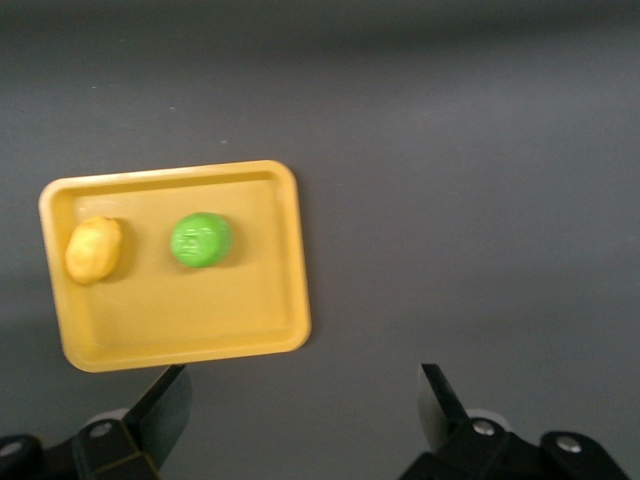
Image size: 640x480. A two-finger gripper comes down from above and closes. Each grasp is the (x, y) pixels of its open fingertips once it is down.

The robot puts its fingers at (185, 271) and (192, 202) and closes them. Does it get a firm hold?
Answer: Yes

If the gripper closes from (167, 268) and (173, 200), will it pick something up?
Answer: No

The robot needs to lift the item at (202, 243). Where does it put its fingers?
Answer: [[188, 206], [216, 270]]

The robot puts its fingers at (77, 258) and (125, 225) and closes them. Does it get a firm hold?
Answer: No

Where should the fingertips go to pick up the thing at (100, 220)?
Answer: [[82, 217], [106, 281]]

